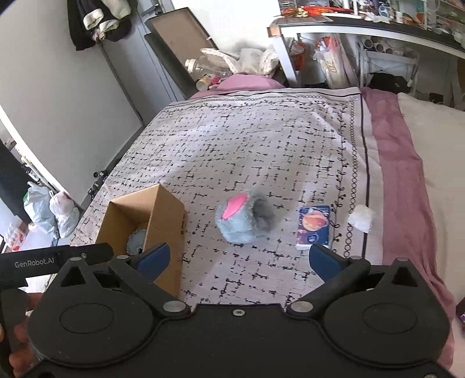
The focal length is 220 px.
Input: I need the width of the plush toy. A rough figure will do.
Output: roughly 9 cm
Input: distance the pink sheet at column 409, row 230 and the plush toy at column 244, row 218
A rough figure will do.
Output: roughly 27 cm
